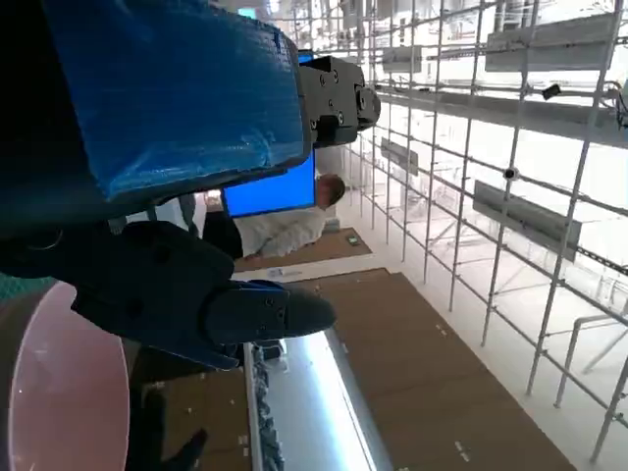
How far does the camera sit from pixel x=518, y=184? Round it. Tell me briefly. By my estimate, pixel x=518, y=184 is 9 ft from the camera.
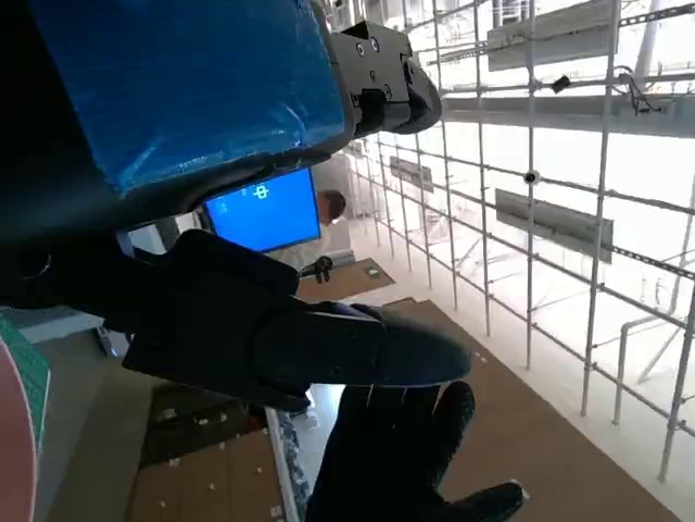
How far does the camera sit from pixel x=495, y=371? Round it. Tell me briefly. By my estimate, pixel x=495, y=371 is 9 ft from the camera.
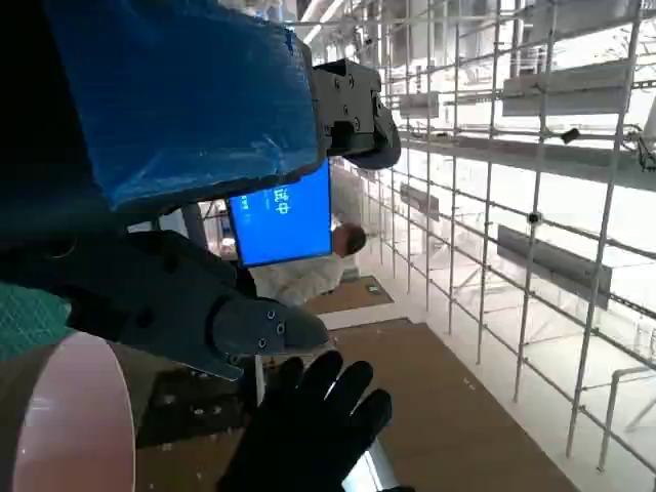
How far does the camera sit from pixel x=621, y=281? Round it. Tell me briefly. By my estimate, pixel x=621, y=281 is 7 ft from the camera.
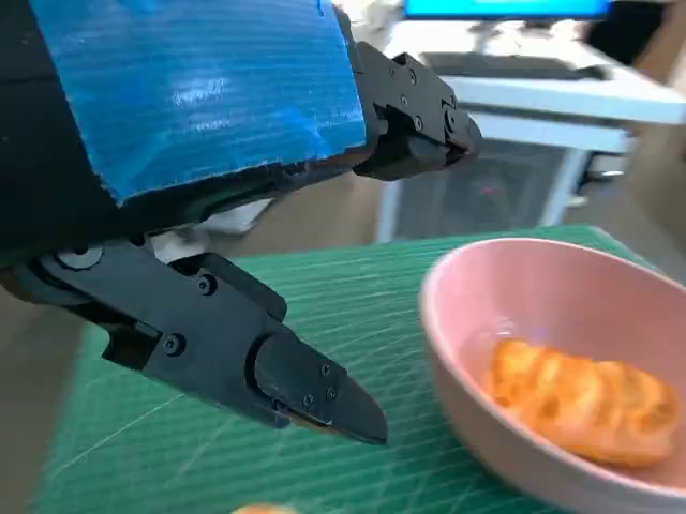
How far does the camera sit from pixel x=364, y=361? Round it. Tell me briefly. By my estimate, pixel x=364, y=361 is 1 ft from the camera.
